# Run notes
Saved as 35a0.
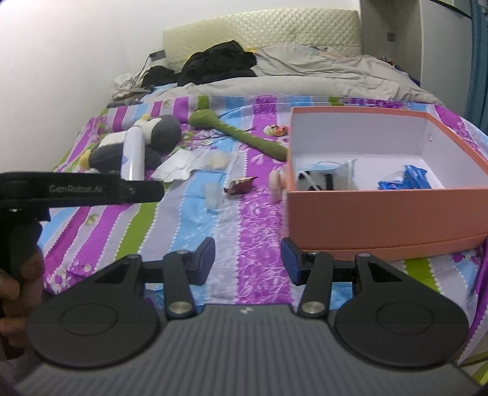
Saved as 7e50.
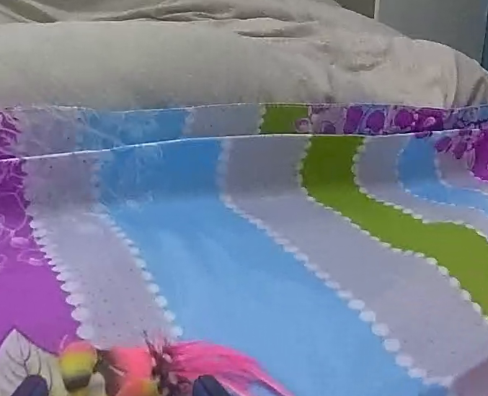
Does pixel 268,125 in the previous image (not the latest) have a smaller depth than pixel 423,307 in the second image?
No
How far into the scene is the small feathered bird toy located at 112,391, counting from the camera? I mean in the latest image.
6.6 inches
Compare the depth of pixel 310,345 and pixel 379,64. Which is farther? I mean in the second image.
Pixel 379,64
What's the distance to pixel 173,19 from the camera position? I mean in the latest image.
26.9 inches
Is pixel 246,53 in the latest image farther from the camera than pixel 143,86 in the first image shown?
No
